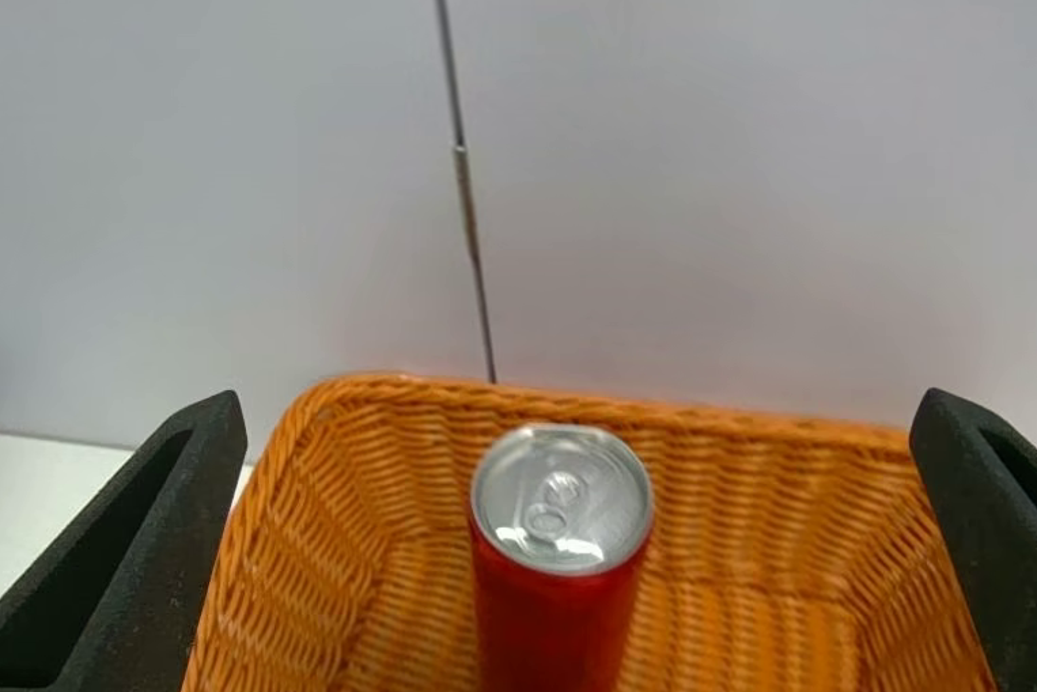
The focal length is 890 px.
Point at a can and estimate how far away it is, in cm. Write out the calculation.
Position in the image: (561, 494)
Endpoints: (475, 590), (636, 590)
Span in pixels = 636 - 475 = 161 px
Real span ≈ 5.1 cm
Distance from the camera = focal length × real span / span in pixels = 890 × 5.1 / 161 = 28.2 cm
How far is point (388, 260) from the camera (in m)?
0.35
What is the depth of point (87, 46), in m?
0.31
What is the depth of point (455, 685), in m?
0.39
